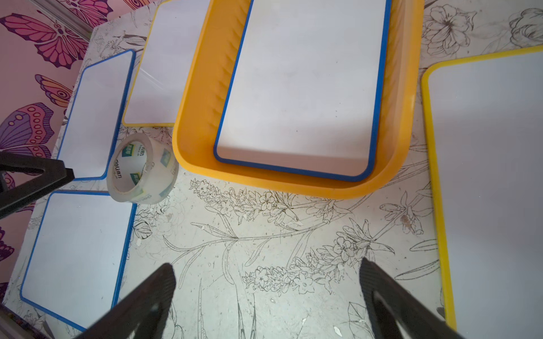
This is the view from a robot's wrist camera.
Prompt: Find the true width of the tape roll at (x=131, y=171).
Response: 4.3 inches

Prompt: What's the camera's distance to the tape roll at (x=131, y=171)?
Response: 13.2 inches

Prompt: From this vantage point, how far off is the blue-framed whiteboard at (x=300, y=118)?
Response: 9.9 inches

